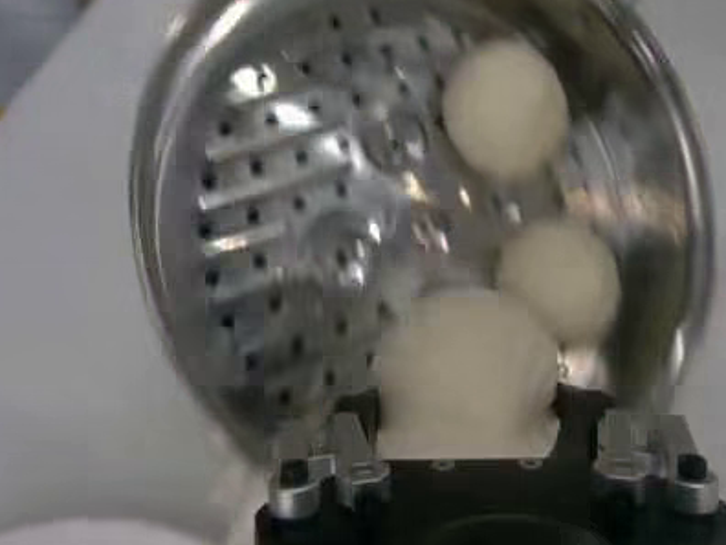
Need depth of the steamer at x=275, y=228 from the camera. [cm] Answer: Roughly 32.1 centimeters.
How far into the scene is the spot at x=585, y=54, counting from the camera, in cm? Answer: 34.4 centimeters or so.
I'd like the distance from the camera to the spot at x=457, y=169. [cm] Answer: Depth: 35.0 centimeters.
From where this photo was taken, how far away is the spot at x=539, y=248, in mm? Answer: Close to 326 millimeters.
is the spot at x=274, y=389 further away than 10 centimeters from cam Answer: yes
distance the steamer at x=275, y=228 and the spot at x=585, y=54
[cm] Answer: Approximately 20.7 centimeters.
